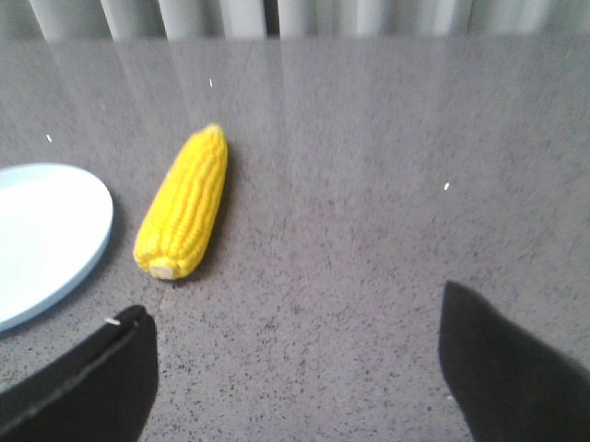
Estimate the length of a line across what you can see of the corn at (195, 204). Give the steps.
Actual size ≈ 5.0 cm
Edge pixels: (159, 188), (215, 214)
Size in pixels = √((215 − 159)² + (214 − 188)²) = 62 px
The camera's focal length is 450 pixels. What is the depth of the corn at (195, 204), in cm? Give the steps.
Distance = focal length × actual size / size in pixels = 450 × 5.0 / 62 = 36.3 cm
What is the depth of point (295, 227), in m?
0.387
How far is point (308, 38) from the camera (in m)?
0.656
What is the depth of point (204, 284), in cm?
34.9
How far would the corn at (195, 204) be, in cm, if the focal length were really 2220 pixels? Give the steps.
Distance = focal length × actual size / size in pixels = 2220 × 5.0 / 62 = 179.0 cm
